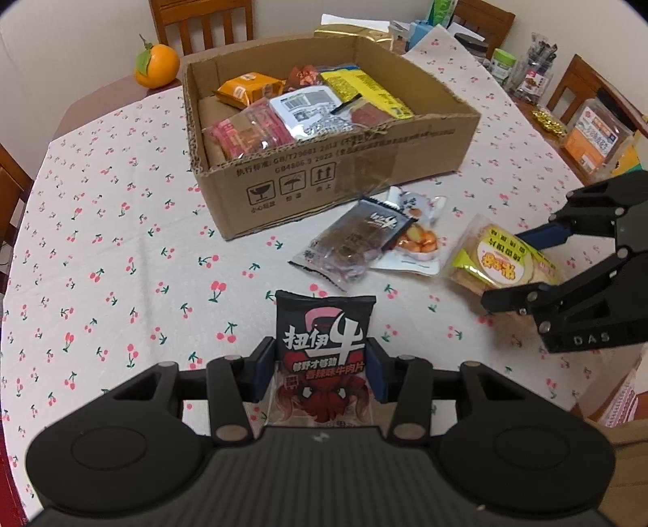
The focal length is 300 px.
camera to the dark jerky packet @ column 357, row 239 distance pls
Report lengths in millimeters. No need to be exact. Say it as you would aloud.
two hundred sixteen millimetres
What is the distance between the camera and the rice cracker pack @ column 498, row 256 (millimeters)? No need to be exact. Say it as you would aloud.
one hundred eighty-seven millimetres
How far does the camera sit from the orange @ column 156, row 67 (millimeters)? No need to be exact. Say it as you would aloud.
three hundred forty-five millimetres
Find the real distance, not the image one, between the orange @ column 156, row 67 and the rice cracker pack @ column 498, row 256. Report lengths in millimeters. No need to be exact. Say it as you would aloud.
five hundred twenty-three millimetres
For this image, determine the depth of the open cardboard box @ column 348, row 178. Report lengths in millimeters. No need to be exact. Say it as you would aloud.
two hundred thirty-five millimetres
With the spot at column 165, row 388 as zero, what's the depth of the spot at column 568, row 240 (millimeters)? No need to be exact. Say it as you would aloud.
one hundred eighty-eight millimetres
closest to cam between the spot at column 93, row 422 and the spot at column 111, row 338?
the spot at column 93, row 422
